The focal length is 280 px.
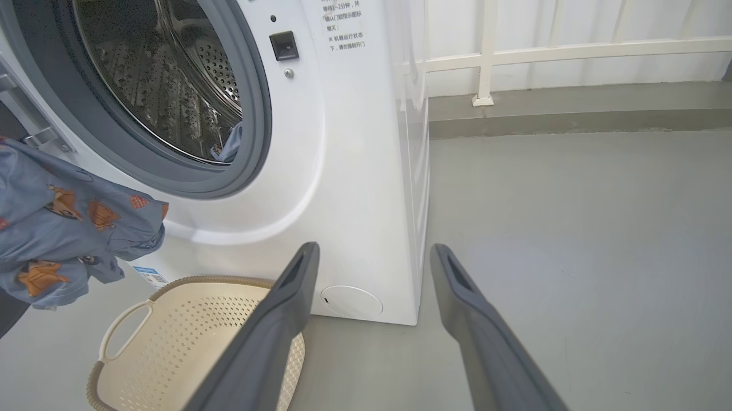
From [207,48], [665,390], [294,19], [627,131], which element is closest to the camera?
[294,19]

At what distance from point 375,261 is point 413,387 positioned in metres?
0.22

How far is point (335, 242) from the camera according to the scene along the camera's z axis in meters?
0.37

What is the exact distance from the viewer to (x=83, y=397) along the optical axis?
1.610 feet

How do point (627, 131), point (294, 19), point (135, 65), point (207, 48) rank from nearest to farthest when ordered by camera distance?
point (294, 19)
point (135, 65)
point (207, 48)
point (627, 131)

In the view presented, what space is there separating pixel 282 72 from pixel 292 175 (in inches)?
4.63

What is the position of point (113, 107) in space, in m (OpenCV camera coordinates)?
(-0.380, -0.144, 0.403)

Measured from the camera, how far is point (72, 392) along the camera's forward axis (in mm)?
500

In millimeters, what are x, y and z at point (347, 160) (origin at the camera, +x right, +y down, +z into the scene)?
(-19, -43, 283)

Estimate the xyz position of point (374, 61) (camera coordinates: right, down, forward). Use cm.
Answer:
(0.6, -11.1, 21.8)

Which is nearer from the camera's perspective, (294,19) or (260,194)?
(294,19)

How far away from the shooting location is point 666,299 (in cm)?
44.5

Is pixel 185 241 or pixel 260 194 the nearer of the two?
pixel 260 194

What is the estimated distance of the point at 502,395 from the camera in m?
0.05

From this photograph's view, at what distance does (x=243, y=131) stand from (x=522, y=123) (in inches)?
34.22

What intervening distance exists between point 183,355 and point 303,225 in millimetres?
400

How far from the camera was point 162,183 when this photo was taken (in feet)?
1.30

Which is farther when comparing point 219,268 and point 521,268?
point 521,268

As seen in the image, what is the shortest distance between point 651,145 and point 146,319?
4.129ft

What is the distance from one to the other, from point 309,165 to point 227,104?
40.0 cm

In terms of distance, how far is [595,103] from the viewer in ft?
2.78

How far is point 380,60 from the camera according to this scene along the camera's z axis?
0.22 meters

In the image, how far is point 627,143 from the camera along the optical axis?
77.9cm
